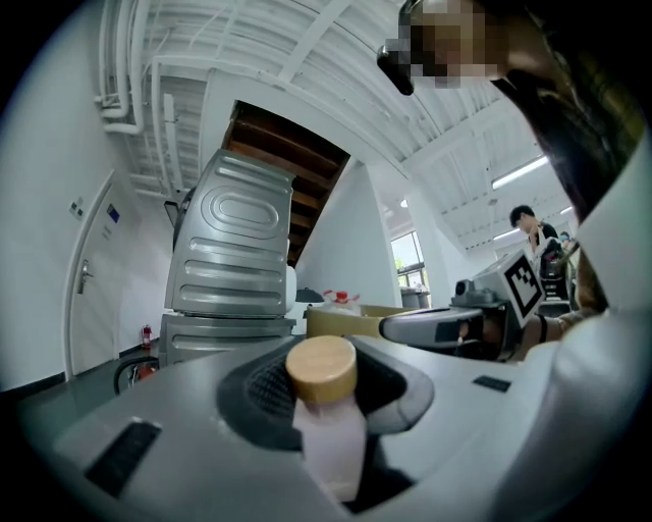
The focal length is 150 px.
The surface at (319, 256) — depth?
About 6.4 feet
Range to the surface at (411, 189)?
About 6.0 feet
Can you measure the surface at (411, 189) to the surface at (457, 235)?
About 10.9 feet
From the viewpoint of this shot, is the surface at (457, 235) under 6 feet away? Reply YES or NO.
NO
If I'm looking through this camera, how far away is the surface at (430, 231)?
About 5.3 feet
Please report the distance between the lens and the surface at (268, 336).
About 1.8 feet
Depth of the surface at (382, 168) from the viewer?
About 5.1 feet
